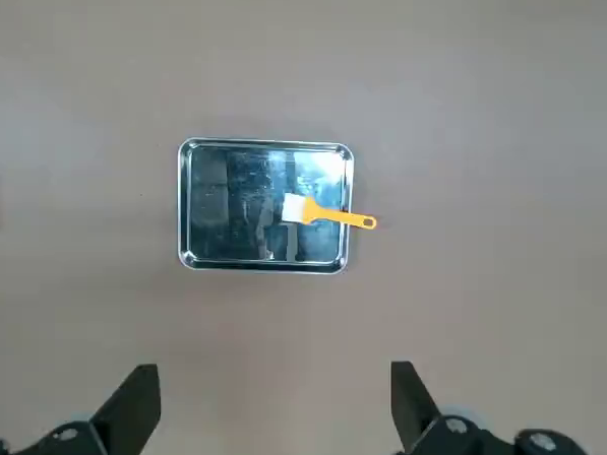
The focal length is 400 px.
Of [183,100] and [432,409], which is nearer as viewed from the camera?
[432,409]

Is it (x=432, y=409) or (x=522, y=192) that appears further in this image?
(x=522, y=192)

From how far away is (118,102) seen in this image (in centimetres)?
59.3

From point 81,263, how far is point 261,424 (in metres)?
0.405

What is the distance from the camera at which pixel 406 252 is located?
64.0 centimetres

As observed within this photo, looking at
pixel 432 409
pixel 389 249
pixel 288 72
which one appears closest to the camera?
pixel 432 409

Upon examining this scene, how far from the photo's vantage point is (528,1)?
584 mm

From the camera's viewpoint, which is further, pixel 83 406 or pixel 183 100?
pixel 83 406

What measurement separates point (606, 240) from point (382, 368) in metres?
0.422

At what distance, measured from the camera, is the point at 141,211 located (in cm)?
61.9

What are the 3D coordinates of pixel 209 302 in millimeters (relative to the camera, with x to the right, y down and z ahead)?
(-153, 123, 644)

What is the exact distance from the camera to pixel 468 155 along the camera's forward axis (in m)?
0.618

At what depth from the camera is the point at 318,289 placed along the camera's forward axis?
2.120 ft

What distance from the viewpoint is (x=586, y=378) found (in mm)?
678

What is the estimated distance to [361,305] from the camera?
0.652 meters

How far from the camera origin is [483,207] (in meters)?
0.631

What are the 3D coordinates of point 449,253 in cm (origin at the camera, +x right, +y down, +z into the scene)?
(23.8, 4.2, 64.1)

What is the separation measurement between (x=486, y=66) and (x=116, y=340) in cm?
73.5

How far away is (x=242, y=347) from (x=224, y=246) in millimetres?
176

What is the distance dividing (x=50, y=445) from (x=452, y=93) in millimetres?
641

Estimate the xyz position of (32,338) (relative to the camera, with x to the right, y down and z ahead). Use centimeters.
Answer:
(-45.2, 18.6, 64.7)

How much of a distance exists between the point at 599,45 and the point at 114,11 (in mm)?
729

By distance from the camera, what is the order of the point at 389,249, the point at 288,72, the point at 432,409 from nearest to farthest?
the point at 432,409 → the point at 288,72 → the point at 389,249
